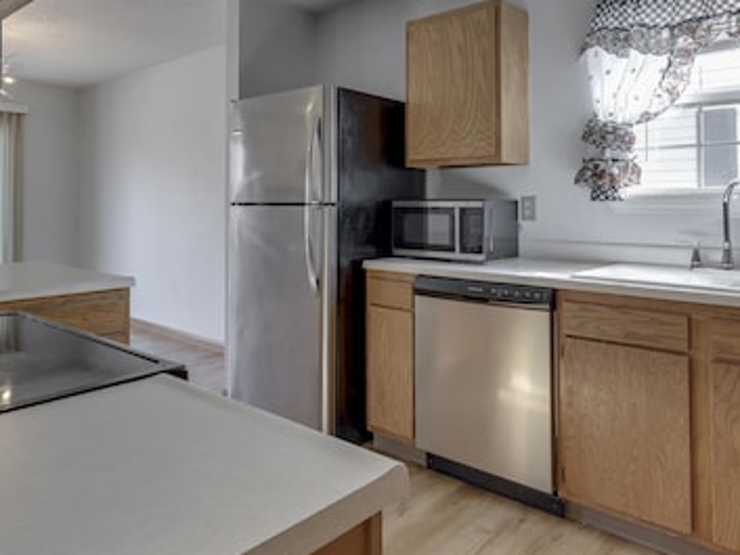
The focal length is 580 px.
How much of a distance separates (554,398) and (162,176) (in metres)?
3.88

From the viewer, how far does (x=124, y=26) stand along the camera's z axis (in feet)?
12.4

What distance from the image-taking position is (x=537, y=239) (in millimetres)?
2946

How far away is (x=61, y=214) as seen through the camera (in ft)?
19.1

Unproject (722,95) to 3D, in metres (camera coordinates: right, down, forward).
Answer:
(1.45, -0.77, 2.51)

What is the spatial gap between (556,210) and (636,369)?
3.19 ft

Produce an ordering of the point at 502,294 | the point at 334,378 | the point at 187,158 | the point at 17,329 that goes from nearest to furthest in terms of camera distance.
the point at 17,329 → the point at 502,294 → the point at 334,378 → the point at 187,158

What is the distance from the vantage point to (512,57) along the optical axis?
274 centimetres

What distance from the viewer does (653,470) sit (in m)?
2.15

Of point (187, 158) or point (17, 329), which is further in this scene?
point (187, 158)

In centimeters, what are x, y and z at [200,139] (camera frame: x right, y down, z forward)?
(-141, -114, 458)

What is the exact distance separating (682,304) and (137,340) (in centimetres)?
434

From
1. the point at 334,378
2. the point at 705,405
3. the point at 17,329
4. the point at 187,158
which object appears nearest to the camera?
the point at 17,329

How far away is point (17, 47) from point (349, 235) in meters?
3.31

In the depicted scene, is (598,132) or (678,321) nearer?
(678,321)

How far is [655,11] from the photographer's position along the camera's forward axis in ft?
8.20

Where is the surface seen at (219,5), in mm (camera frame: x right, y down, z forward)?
(-958, -1721, 3442)

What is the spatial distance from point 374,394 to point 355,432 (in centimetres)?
24

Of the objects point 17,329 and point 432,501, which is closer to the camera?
point 17,329

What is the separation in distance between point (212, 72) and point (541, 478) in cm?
369

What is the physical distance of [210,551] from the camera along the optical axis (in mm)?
526

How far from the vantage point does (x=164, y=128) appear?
4.90 m

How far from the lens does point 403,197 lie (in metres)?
3.16
